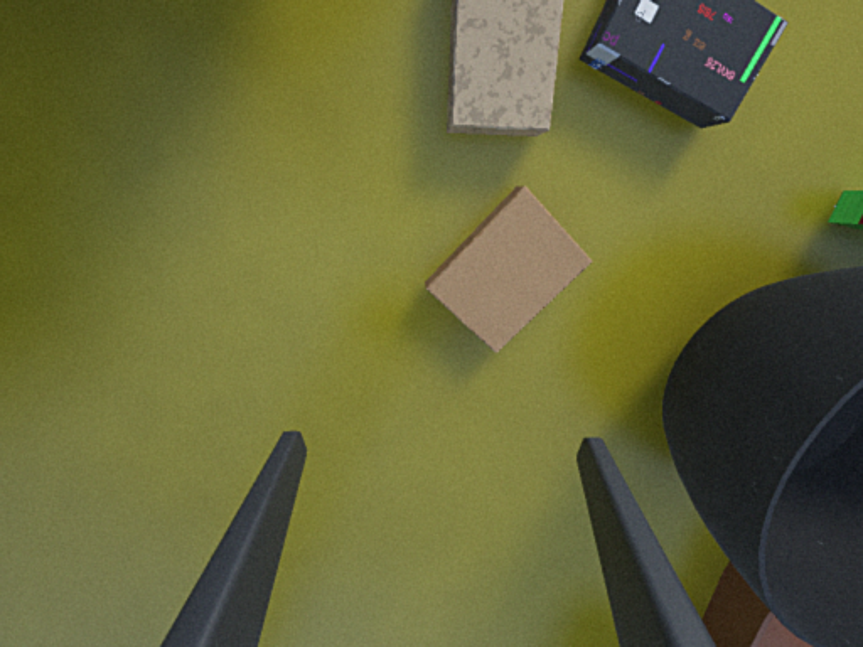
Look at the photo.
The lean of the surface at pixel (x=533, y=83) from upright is 90 degrees.
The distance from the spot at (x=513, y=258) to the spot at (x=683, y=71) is 102 mm.
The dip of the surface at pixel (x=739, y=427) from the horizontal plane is 85 degrees.
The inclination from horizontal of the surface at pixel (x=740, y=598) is 90 degrees.
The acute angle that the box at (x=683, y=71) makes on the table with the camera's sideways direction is 23 degrees.
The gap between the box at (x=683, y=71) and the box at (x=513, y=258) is 59 mm.
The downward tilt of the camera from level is 72 degrees.
